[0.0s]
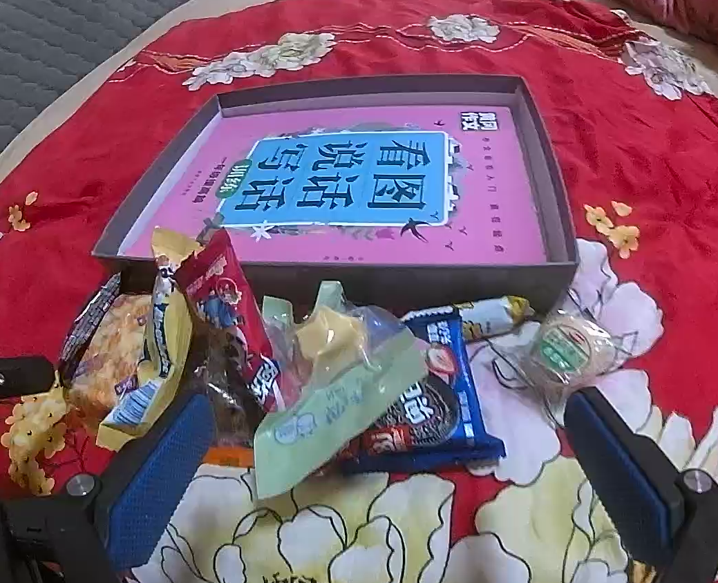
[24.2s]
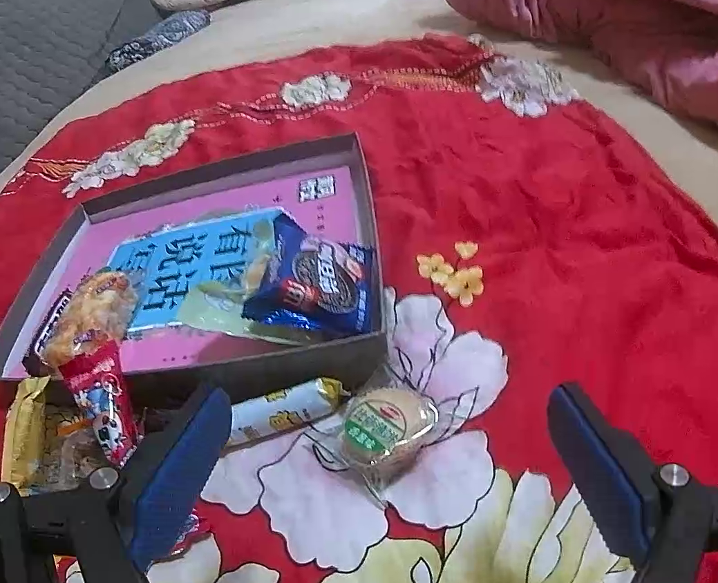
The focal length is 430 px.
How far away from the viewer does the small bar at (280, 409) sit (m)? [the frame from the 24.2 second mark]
0.197
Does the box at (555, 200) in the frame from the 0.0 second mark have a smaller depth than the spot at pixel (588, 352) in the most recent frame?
No.
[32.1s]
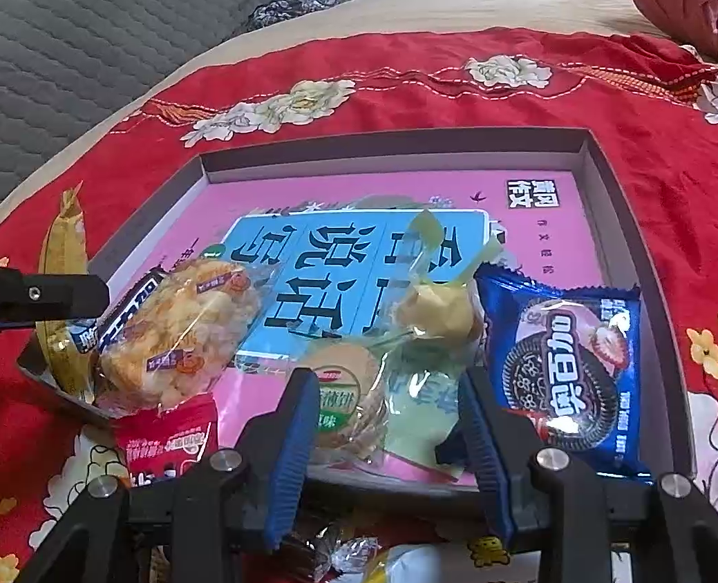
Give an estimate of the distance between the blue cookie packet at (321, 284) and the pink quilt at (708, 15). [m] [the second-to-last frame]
0.601
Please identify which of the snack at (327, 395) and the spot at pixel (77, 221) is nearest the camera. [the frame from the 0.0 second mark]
snack at (327, 395)
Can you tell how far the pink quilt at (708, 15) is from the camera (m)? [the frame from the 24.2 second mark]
0.320
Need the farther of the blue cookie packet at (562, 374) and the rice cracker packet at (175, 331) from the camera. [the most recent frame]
rice cracker packet
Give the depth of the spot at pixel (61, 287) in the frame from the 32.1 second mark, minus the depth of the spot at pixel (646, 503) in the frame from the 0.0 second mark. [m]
0.080
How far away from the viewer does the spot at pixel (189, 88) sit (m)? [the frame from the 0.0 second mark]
0.465
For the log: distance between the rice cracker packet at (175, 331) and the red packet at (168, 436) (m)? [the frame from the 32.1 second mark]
0.062
